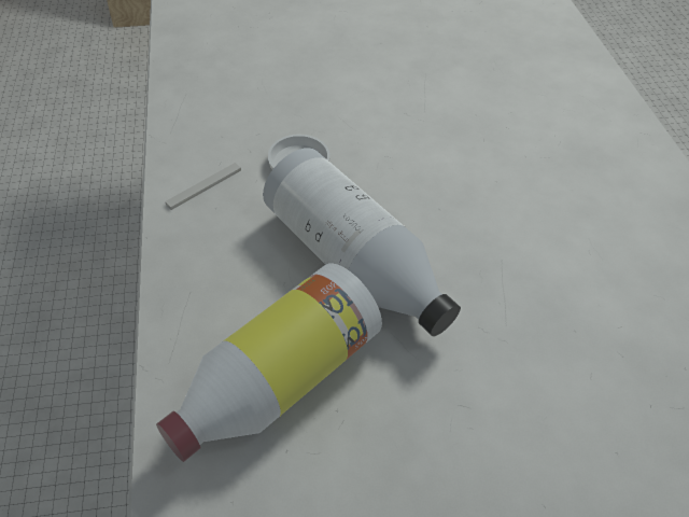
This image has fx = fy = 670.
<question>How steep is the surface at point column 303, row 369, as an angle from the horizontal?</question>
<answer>~57 deg</answer>
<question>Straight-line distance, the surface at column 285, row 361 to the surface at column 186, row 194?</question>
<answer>~23.0 cm</answer>
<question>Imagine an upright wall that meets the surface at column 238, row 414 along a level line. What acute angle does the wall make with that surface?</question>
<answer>~31 deg</answer>
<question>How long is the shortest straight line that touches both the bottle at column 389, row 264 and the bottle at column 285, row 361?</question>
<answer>~1.0 cm</answer>
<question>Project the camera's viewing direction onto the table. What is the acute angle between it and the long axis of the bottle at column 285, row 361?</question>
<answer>~42 deg</answer>
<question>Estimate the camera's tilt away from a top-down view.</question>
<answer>~38 deg</answer>
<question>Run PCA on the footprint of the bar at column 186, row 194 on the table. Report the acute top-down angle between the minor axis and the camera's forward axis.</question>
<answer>~42 deg</answer>
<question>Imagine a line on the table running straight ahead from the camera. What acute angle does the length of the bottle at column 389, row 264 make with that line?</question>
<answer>~43 deg</answer>
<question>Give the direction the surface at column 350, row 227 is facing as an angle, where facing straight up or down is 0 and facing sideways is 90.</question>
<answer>~26 deg</answer>
